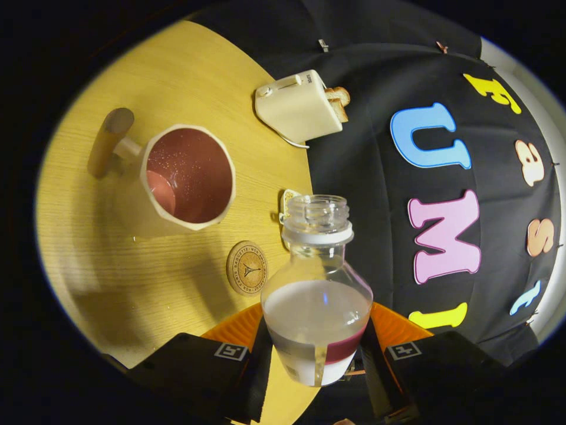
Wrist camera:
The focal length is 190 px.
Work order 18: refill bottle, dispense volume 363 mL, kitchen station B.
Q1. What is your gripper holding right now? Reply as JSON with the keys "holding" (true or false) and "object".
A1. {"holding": true, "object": "clear bottle"}

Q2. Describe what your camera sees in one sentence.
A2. A gripper holds a clear bottle with some liquid in it near a wooden tabletop with a pink-lined mug-like container, a round coaster and a small cream toaster, beside a black cloth with colorful letters on it.

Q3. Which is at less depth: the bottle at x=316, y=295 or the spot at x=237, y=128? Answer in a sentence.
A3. The bottle at x=316, y=295 is closer to the camera.

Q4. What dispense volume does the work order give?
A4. The work order gives a dispense volume of 363 mL.

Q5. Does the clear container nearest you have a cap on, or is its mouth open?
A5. Its mouth is open, with no cap on it.

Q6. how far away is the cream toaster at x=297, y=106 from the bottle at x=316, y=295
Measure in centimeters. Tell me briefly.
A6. Just about 38.1 cm.

